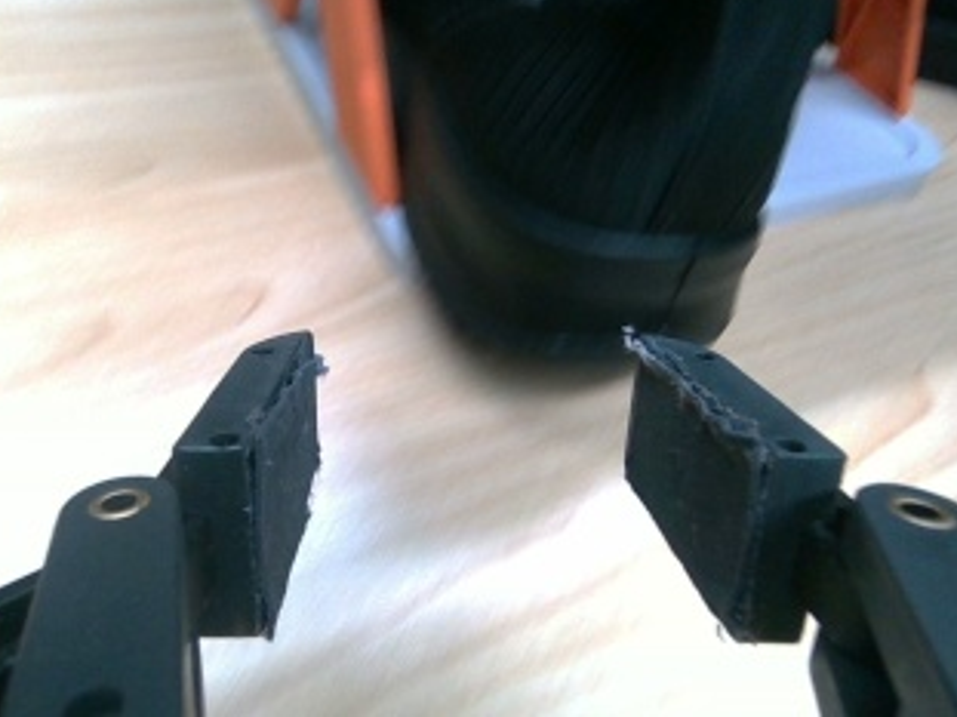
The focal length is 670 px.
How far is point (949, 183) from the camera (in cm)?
27.7
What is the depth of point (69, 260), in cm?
19.0
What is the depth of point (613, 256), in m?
0.14
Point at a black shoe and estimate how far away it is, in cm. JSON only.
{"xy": [598, 93], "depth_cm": 14.4}
